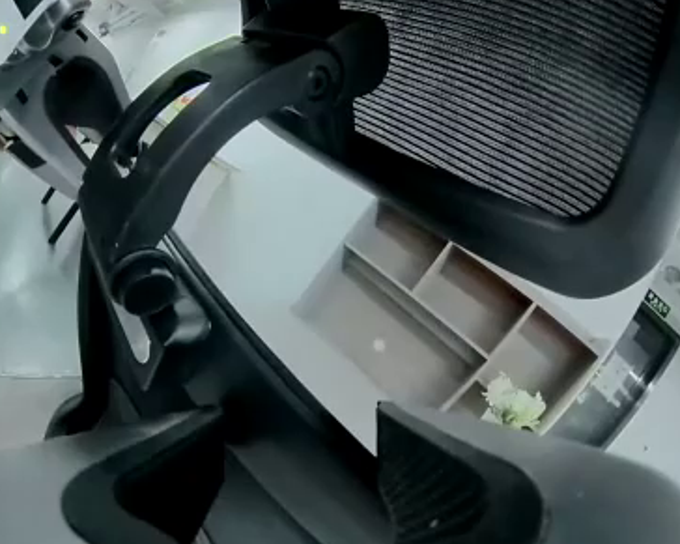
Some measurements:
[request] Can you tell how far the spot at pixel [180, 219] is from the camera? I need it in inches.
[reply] 49.1 inches
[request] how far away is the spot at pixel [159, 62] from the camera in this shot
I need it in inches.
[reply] 100.6 inches
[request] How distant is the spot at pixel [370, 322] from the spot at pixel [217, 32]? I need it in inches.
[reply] 118.2 inches
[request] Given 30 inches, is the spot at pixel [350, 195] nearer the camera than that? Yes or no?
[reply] no
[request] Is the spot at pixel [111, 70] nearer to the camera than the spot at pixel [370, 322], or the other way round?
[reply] the spot at pixel [111, 70]
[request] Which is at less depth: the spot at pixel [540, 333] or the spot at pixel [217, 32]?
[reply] the spot at pixel [540, 333]
